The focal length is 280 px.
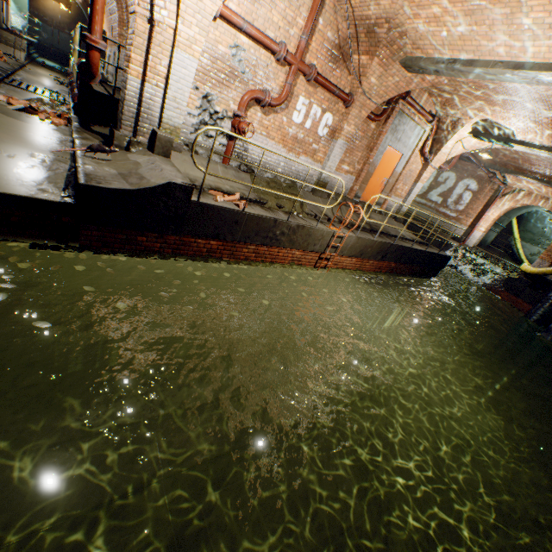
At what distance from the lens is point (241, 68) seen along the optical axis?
6301mm

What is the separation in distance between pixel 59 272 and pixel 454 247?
64.2 ft

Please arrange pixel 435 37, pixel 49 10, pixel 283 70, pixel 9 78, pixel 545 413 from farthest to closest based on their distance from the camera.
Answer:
pixel 49 10, pixel 545 413, pixel 9 78, pixel 283 70, pixel 435 37

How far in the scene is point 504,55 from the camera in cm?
523

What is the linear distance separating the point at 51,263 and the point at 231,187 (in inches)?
154

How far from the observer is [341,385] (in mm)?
10047

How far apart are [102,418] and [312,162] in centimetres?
871

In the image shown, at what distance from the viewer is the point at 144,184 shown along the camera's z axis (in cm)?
462

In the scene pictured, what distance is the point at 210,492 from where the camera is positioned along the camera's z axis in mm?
5879

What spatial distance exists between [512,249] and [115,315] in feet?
101

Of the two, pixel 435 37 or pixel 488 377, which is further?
pixel 488 377

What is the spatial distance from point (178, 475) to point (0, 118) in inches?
321

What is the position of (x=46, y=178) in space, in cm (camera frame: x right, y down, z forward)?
(-367, -155, 441)

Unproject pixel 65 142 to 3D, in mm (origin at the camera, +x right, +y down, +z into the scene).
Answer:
(-4420, -2804, 5809)

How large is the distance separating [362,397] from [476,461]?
4.39 metres

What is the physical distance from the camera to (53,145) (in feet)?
17.6

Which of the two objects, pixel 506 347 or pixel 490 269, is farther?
pixel 490 269

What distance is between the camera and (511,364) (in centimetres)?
1268

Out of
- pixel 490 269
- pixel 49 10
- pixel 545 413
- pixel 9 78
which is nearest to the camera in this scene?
pixel 9 78

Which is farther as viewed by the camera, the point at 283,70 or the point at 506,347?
the point at 506,347

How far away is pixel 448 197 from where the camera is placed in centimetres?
1955

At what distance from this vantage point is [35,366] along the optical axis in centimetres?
564

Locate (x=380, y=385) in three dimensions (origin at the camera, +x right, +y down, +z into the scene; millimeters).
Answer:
(4191, 4364, 11039)
